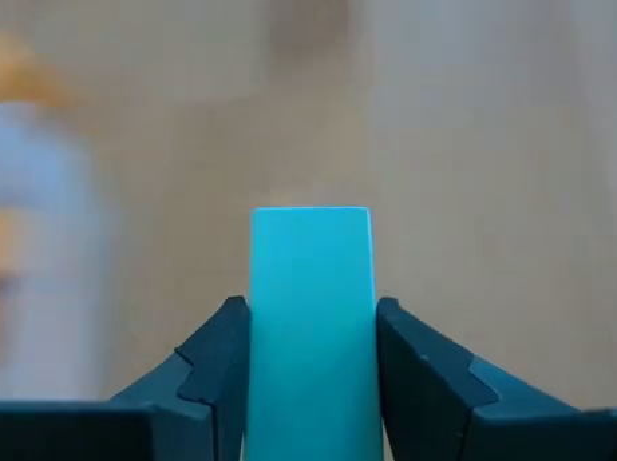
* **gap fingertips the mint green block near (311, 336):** 0.6 inches
